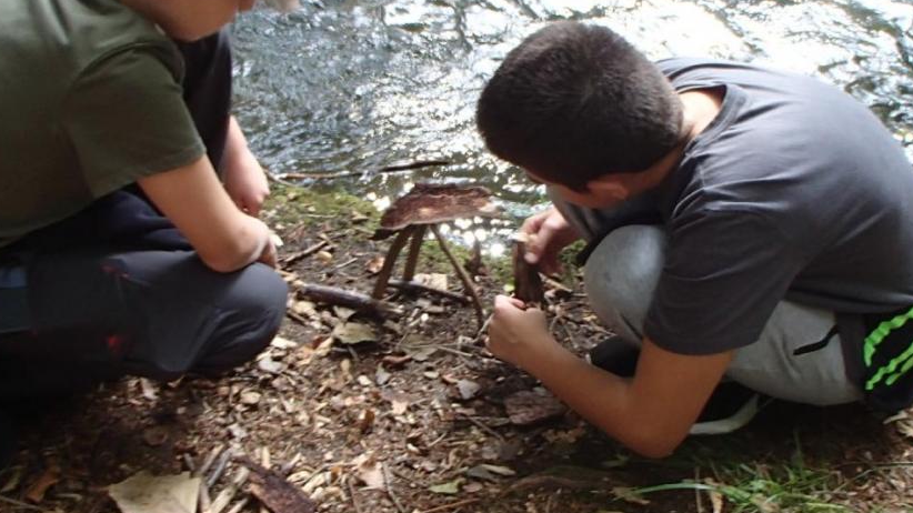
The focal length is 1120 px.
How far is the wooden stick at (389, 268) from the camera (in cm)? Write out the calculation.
Edges: (406, 228), (374, 300)
Physical size ≈ 20.6 cm
Size in the image = √((406 − 374)² + (300 − 228)²) = 79 px
Depth = focal length × physical size ÷ size in the image = 1120 × 20.6 ÷ 79 = 292.1 cm
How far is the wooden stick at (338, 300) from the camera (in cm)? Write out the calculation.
Edges: (291, 284), (398, 316)
Physical size ≈ 30.0 cm
Size in the image = √((398 − 291)² + (316 − 284)²) = 112 px
Depth = focal length × physical size ÷ size in the image = 1120 × 30.0 ÷ 112 = 300.0 cm
